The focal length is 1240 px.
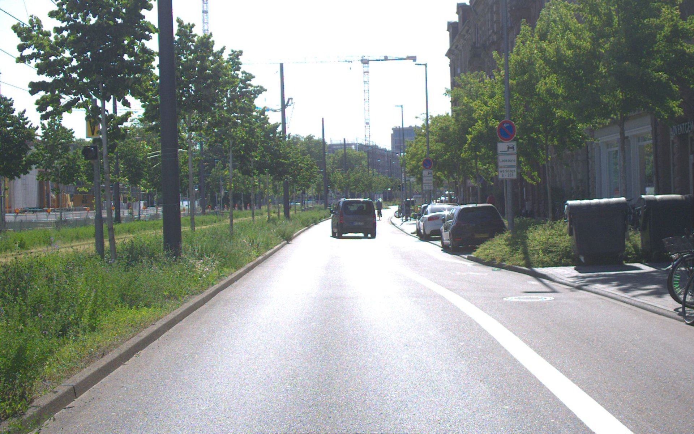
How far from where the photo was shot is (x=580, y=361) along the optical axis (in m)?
11.9

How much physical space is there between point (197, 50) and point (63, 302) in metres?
16.7

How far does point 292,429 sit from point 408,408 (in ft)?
4.27

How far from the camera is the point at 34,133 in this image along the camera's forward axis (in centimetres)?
4864

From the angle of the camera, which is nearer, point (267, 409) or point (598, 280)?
point (267, 409)

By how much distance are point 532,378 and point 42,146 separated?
132 feet

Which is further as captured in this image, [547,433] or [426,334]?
[426,334]

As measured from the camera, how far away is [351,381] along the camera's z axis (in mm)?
10628

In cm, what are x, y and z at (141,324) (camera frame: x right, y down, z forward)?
(-234, 128, 1428)

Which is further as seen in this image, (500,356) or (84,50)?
(84,50)

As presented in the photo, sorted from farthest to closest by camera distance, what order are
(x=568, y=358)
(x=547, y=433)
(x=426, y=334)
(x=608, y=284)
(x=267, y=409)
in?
1. (x=608, y=284)
2. (x=426, y=334)
3. (x=568, y=358)
4. (x=267, y=409)
5. (x=547, y=433)

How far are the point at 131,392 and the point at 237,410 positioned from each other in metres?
1.33

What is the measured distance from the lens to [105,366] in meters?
11.1

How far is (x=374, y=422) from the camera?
8743mm

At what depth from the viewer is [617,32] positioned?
94.4ft

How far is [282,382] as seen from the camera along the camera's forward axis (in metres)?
10.6

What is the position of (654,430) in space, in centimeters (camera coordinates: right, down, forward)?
(210, 147, 839)

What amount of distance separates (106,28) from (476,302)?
22.7 ft

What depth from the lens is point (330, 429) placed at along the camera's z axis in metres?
8.58

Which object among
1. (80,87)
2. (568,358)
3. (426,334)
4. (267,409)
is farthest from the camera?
(80,87)

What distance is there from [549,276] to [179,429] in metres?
17.8

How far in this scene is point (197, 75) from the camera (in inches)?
1105

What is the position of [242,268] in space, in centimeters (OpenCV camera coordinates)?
(-219, 120, 2660)
